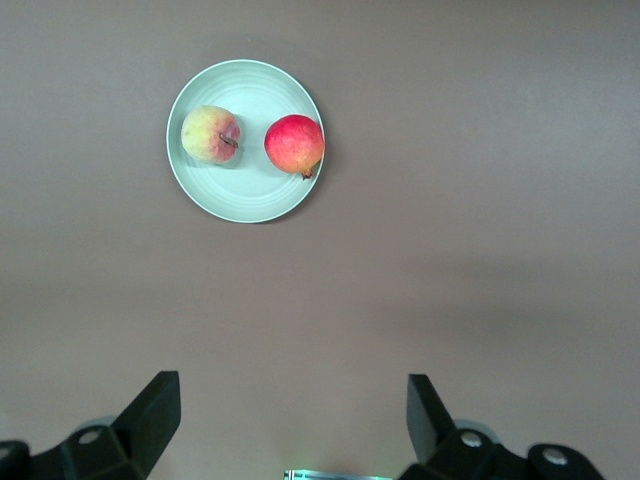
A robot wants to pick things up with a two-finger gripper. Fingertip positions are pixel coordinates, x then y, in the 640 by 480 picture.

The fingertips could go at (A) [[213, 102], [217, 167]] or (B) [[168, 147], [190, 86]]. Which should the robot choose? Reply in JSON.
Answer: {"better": "A", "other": "misses"}

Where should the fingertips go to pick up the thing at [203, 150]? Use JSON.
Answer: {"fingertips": [[211, 102], [212, 167]]}

